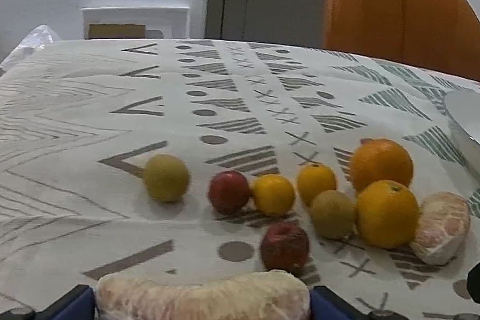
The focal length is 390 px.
In this photo, the way the orange chair at x=403, y=9 must go, left or right, to reach the small red apple at x=230, y=192 is left.
the depth move for the small red apple at x=230, y=192 to reach the orange chair at x=403, y=9, relative to the camera, is farther
Toward the orange chair at x=403, y=9, the small red apple at x=230, y=192 must move in the image in this vertical direction: up.
